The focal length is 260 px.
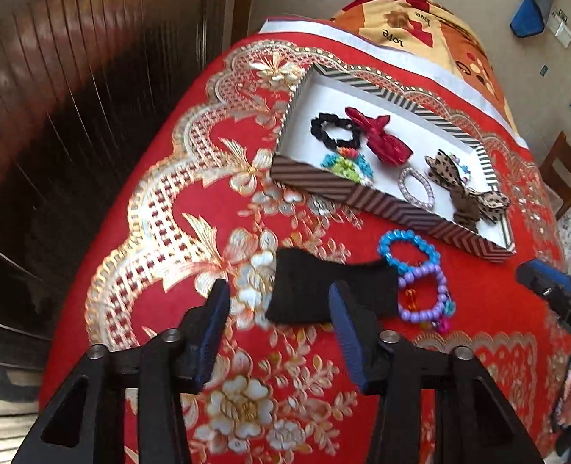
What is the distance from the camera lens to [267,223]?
230mm

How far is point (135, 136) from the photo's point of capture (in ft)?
1.272

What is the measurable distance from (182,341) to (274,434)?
0.454ft

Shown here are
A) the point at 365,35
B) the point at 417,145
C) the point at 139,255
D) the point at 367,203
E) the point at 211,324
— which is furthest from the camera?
the point at 365,35

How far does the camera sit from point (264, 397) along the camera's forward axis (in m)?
0.162

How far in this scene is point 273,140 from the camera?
0.924 ft

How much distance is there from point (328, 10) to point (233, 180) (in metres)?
0.702

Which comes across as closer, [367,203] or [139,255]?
[139,255]

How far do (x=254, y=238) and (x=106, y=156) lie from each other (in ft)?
0.967

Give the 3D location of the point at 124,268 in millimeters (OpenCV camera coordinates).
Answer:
(-131, 31, 184)

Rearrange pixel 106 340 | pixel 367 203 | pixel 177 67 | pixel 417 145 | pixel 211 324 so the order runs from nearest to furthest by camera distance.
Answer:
pixel 211 324 → pixel 106 340 → pixel 367 203 → pixel 417 145 → pixel 177 67

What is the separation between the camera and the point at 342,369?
7.17 inches

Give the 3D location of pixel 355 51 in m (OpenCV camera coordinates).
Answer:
(0.129, -0.326, 0.379)

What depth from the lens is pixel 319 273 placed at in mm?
183

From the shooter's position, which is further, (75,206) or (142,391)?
(75,206)

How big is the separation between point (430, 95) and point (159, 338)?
0.523m

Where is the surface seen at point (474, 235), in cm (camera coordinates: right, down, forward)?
(20.9, 0.5, 23.4)

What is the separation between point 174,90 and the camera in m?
0.471

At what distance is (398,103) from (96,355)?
1.469ft

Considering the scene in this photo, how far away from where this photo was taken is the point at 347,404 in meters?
0.169

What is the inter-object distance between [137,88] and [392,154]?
407 millimetres

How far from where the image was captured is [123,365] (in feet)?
0.213

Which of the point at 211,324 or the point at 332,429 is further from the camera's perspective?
the point at 332,429
